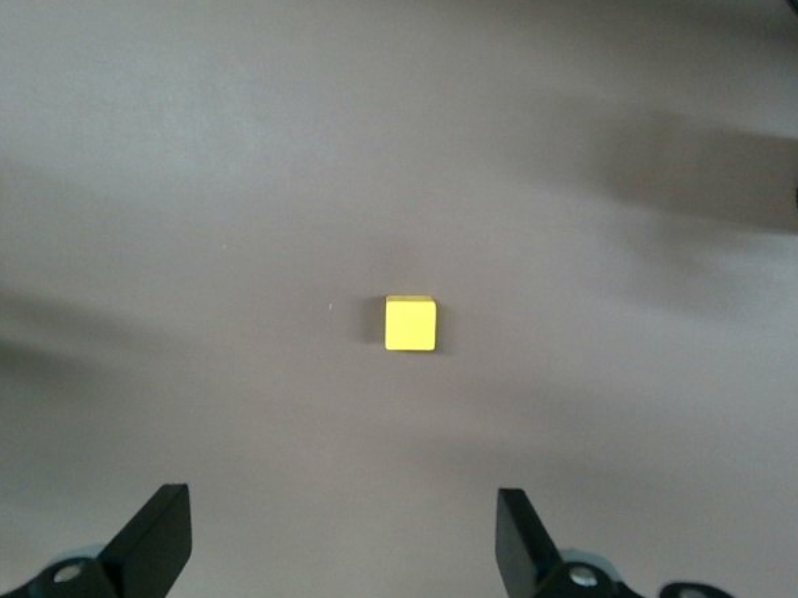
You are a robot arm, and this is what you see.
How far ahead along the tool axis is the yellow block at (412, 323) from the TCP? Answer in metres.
About 0.358 m
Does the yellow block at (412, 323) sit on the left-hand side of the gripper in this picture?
No
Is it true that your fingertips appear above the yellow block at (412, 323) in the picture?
No
